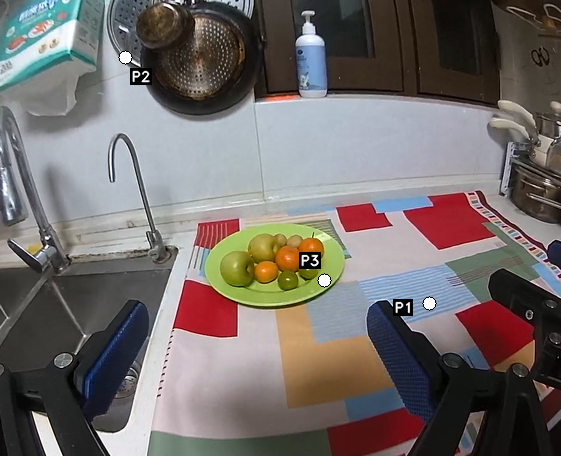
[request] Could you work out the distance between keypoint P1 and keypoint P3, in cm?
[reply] About 15.9 cm.
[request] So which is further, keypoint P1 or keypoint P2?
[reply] Keypoint P2.
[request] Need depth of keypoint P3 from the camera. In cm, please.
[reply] About 38.6 cm.
